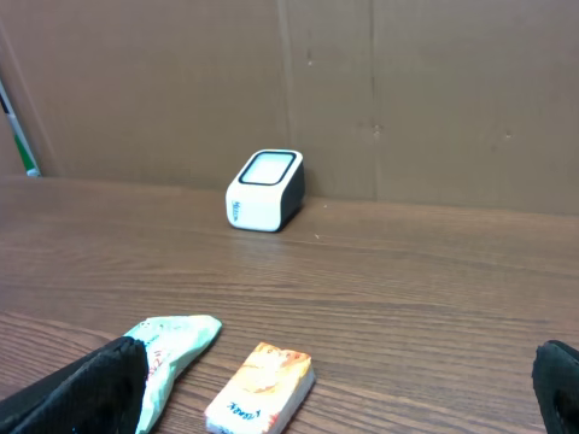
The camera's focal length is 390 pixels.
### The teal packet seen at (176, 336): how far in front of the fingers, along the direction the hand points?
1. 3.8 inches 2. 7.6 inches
2.

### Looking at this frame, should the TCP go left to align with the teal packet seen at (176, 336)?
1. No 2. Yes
2.

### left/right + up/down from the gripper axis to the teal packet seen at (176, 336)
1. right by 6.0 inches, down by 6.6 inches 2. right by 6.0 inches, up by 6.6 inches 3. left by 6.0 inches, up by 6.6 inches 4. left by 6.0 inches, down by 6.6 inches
4.

